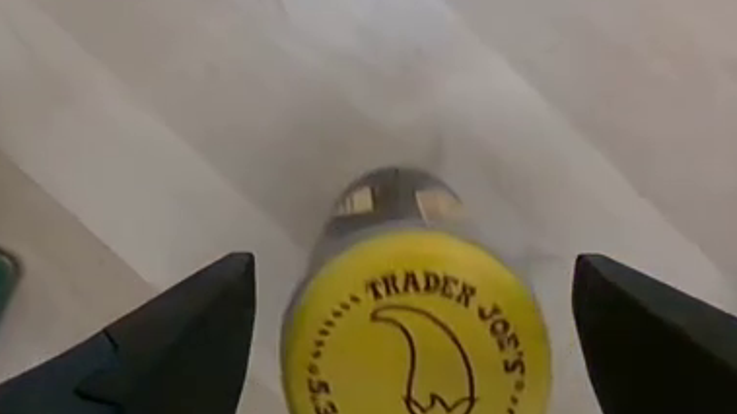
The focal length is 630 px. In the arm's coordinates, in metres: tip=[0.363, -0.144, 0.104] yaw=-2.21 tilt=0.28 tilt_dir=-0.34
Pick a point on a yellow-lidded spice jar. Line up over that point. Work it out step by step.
Yellow-lidded spice jar: pixel (415, 360)
Going straight down, the gripper lands at: (415, 273)
Offset right in the picture ~ -0.001 m
Offset up in the picture ~ -0.014 m
Picture right, in the arm's axes = (cos(yaw), sin(yaw)) = (cos(-2.21), sin(-2.21)) = (-0.597, -0.803)
Picture up, in the arm's axes = (-sin(yaw), cos(yaw)) = (0.803, -0.597)
Move = offset right * picture right + offset up * picture up = -0.001 * (-0.597, -0.803) + (-0.014) * (0.803, -0.597) = (-0.011, 0.009) m
New position = tip + move = (0.363, -0.144) + (-0.011, 0.009) = (0.352, -0.135) m
Length of the move = sqrt((-0.011)**2 + 0.009**2) = 0.014 m
Lined up before the move (within 0.02 m)? 0.014 < 0.02, so yes
